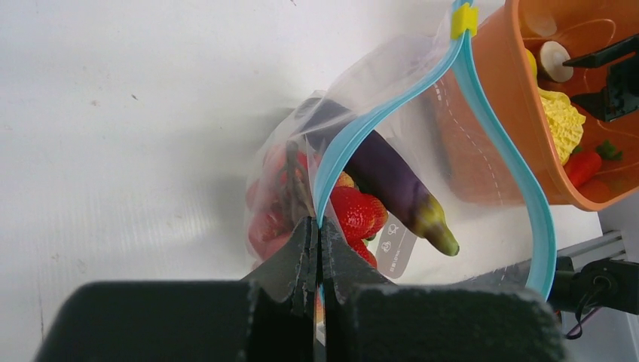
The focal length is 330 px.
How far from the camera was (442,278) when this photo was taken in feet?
1.522

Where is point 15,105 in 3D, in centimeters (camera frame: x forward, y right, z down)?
(29.2, -27.9, -7.7)

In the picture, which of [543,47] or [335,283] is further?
[543,47]

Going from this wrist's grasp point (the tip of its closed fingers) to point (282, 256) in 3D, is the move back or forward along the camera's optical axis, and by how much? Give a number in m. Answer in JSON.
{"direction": "back", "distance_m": 0.055}

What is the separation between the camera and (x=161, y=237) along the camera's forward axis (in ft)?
1.059

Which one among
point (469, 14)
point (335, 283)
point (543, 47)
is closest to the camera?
point (335, 283)

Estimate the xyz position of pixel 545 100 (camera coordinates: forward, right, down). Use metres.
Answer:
(0.422, 0.304, -0.119)

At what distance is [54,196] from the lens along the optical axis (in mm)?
293

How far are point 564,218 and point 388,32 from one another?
0.491 metres

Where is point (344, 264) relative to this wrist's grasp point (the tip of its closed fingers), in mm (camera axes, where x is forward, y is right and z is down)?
(-61, 8, 2)

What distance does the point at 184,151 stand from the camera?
344 millimetres

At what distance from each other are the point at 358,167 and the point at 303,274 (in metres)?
0.188

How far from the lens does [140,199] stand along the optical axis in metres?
0.320

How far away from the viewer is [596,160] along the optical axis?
0.518m

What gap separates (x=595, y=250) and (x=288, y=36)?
0.726 metres

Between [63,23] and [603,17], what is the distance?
0.817 meters

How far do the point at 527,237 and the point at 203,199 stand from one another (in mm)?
535

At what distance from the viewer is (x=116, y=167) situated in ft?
1.037

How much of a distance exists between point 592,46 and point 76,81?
2.682ft

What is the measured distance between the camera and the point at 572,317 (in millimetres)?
527

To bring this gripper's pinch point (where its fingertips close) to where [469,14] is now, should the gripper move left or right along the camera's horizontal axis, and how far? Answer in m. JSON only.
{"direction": "right", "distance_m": 0.073}

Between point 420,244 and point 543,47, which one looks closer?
point 420,244

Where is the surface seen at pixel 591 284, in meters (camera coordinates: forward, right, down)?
(0.421, 0.366, 0.127)

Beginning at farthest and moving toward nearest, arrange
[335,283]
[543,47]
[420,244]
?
1. [543,47]
2. [420,244]
3. [335,283]

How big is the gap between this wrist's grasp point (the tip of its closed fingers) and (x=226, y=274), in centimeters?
22.8

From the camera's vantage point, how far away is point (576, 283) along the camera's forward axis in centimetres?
45.2
